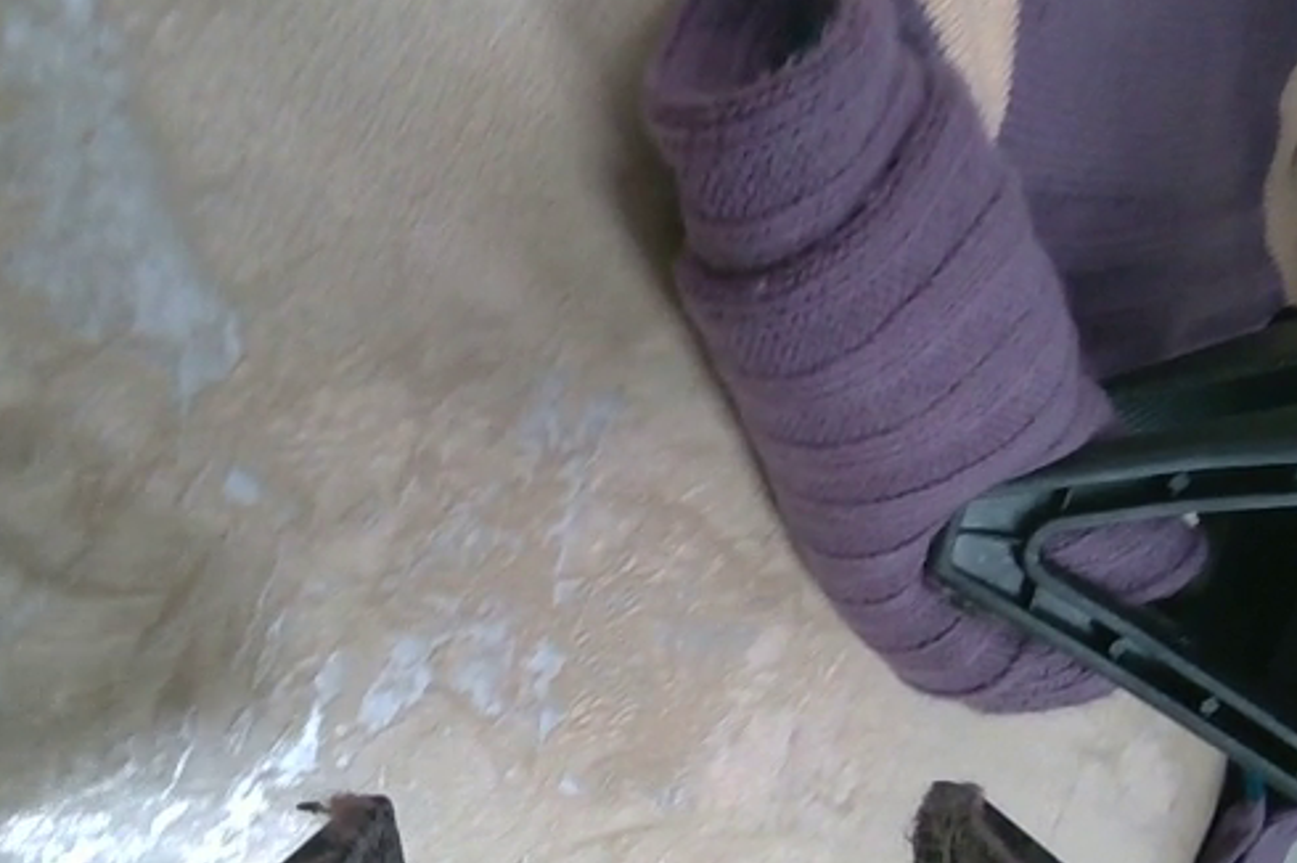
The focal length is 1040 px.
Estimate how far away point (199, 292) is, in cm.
9.4
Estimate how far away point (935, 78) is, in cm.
11.9
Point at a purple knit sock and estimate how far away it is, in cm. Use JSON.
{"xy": [869, 287], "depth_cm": 11.7}
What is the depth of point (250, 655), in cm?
10.6
